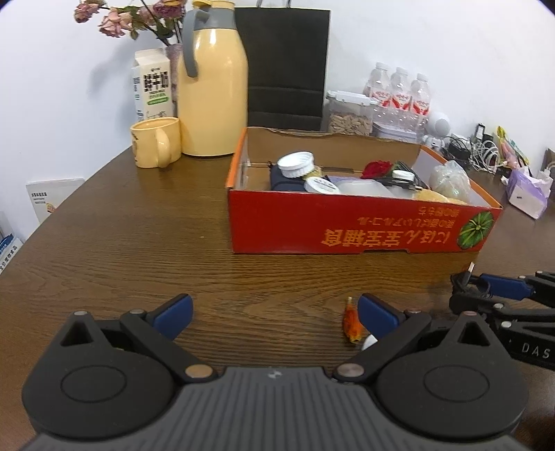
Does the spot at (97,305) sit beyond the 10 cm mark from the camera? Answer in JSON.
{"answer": true}
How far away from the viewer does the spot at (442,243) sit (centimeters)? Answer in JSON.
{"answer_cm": 25.7}
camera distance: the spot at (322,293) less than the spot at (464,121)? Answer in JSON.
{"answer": true}
